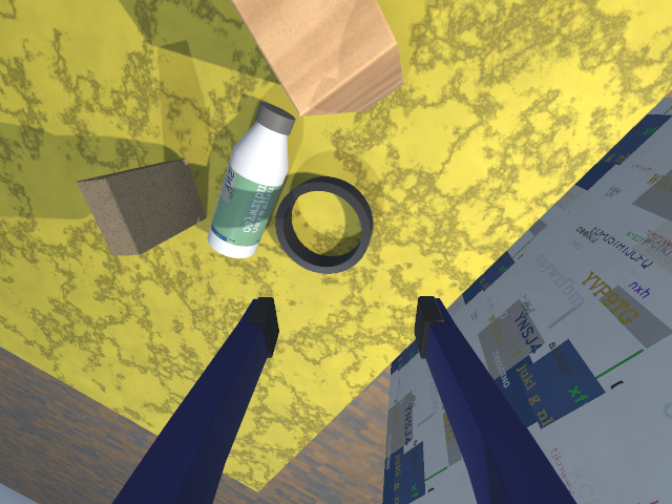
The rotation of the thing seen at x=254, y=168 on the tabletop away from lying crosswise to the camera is 64 degrees.
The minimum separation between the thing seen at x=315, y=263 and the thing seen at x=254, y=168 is 0.5 cm.
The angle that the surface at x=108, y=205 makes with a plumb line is 90 degrees.
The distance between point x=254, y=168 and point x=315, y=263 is 10.9 cm.
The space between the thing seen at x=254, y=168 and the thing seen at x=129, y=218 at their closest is 2.1 cm.
